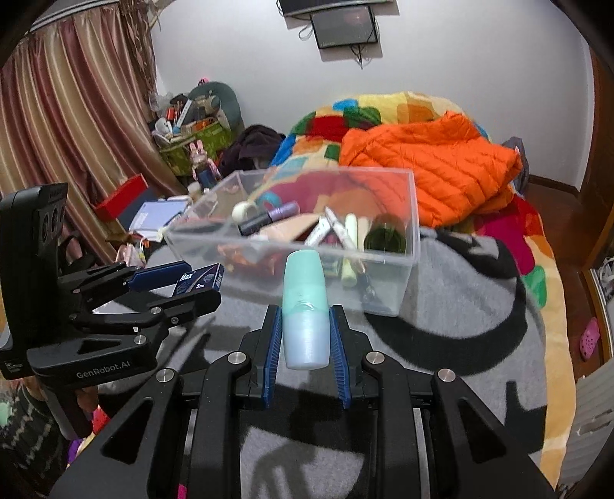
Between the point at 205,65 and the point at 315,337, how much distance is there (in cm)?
221.1

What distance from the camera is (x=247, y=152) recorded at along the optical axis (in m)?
0.948

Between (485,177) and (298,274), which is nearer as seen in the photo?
(298,274)

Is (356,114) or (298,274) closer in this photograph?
(298,274)

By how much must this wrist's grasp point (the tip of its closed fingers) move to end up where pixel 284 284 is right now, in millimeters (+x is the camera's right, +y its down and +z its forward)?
(-11, -20, 7)

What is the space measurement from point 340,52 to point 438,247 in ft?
5.416

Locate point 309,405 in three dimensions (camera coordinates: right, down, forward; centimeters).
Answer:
(0.5, 11.2, 15.1)

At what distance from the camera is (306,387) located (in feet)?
0.537

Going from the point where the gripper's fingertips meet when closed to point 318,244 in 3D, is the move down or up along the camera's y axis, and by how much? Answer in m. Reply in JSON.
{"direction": "up", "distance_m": 0.049}

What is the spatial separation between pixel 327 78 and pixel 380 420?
1829mm

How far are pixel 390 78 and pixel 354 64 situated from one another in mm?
259

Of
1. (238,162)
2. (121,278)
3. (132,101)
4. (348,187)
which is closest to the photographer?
(121,278)

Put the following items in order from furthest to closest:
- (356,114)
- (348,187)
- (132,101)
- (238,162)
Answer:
(132,101) > (238,162) > (356,114) > (348,187)

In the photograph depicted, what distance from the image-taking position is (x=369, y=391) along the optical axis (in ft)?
0.219

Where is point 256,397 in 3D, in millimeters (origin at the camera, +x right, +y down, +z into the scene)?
(-15, 45, 65)

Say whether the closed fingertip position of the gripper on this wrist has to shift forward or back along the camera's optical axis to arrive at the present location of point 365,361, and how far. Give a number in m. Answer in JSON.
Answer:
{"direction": "back", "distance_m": 0.052}

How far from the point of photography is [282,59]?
1.288 meters

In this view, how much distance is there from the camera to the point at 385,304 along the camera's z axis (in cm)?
19.3

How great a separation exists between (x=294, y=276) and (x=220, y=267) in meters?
0.073

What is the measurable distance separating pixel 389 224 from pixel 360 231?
5.9 centimetres

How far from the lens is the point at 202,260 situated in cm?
24.9

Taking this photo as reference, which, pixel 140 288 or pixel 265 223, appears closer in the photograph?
pixel 140 288

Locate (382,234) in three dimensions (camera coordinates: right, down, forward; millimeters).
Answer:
(74, -19, 210)

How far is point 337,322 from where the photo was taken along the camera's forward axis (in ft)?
0.342

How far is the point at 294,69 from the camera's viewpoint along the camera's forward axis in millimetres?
1330

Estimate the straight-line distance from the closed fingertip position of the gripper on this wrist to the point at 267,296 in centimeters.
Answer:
12.3

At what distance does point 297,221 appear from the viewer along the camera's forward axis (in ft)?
0.998
